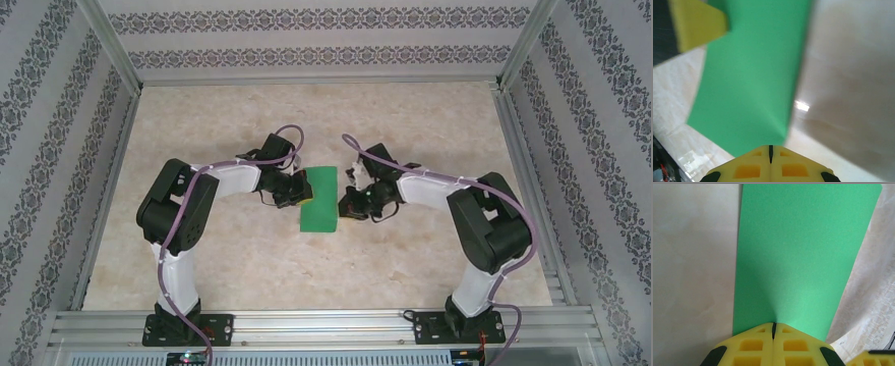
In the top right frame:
In this picture, how far from the camera is point (893, 118)?
=> About 0.072 m
Any idea how far point (784, 58) is from point (893, 118)?
=> About 0.063 m
Depth estimate for the sheet near (754, 75), please.
=> About 0.118 m
I need to know: is point (784, 58) over 0.2 m from the camera?
=> No
Give me the range from the camera to point (849, 88).
=> About 0.080 m
Give me the depth of point (741, 160).
=> About 0.073 m
Estimate the camera's range to point (854, 171).
=> About 0.090 m
What distance is point (716, 77) from the camera at?
=> About 0.149 m
